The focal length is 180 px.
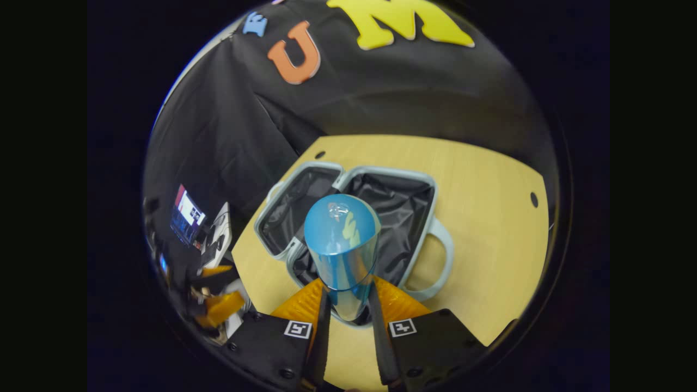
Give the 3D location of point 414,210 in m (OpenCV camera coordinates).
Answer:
(0.124, 0.026, 0.317)

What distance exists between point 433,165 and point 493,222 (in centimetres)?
23.1

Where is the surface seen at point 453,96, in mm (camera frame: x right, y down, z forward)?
(279, -315, 322)

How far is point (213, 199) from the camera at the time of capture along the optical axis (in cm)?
87.3

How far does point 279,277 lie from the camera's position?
384 mm

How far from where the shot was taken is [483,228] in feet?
0.856

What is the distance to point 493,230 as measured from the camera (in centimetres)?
24.7

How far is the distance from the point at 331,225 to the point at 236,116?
68.6 cm

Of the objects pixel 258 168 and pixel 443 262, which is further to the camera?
pixel 258 168

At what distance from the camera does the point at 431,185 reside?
317mm

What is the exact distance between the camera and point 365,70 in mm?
337

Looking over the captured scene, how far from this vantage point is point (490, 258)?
8.61 inches

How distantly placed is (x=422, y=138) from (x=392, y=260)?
44.7cm

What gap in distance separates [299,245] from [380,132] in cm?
47.3

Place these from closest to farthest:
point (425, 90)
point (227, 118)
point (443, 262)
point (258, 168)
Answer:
point (443, 262), point (425, 90), point (227, 118), point (258, 168)

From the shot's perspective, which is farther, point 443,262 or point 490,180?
point 490,180

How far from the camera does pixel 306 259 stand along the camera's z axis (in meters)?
0.361

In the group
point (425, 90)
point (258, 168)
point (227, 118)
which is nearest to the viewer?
point (425, 90)

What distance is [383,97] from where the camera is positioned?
421 mm

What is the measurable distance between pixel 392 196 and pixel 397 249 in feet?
0.432

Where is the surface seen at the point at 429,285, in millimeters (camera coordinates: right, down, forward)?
(139, 170, 245)

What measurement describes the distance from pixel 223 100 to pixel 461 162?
2.666ft

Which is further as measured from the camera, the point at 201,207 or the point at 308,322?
the point at 201,207
